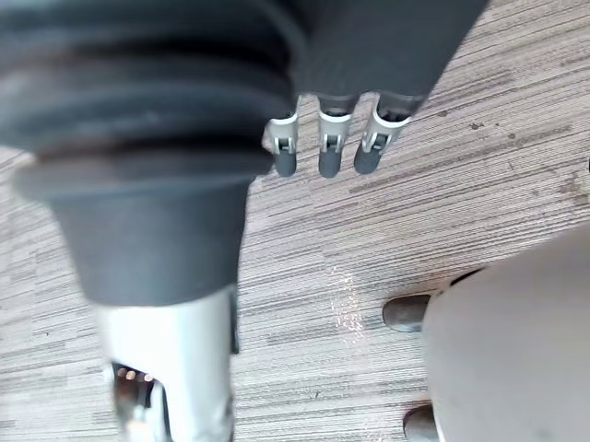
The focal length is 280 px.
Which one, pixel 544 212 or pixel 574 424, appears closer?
pixel 574 424

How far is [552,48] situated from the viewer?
603 millimetres

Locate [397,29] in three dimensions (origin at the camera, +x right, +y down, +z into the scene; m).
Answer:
(0.025, -0.046, 0.063)

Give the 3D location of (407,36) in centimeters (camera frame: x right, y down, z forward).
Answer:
(2.8, -4.6, 6.5)

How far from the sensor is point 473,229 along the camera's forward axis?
22.71 inches

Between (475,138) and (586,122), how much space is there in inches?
8.29

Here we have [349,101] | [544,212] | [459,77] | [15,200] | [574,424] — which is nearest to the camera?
[349,101]

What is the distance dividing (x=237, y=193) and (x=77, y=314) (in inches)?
39.05

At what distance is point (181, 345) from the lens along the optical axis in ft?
0.21

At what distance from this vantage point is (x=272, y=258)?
0.68 metres

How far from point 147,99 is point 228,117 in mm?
14

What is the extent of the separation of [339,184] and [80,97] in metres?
0.66

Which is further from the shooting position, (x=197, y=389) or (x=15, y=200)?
(x=15, y=200)

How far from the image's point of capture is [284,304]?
0.64 metres

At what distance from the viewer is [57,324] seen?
0.83 meters

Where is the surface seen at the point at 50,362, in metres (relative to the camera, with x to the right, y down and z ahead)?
(-0.691, 0.380, 0.803)

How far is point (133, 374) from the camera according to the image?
0.225 feet

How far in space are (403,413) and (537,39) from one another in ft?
2.84

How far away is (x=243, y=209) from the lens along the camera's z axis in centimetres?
6.7

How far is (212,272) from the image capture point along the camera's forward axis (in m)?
0.06

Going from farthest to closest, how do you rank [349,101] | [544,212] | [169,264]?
[544,212] > [349,101] > [169,264]

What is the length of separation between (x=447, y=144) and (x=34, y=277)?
4.161ft

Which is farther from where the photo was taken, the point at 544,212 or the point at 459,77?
the point at 459,77
